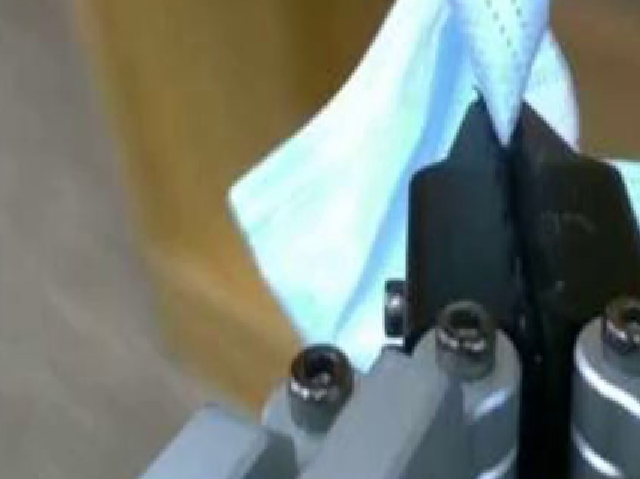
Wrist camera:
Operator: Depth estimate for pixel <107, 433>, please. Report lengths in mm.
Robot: 554
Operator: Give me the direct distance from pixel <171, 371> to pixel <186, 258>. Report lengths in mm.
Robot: 80
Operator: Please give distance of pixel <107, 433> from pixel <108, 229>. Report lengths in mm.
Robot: 163
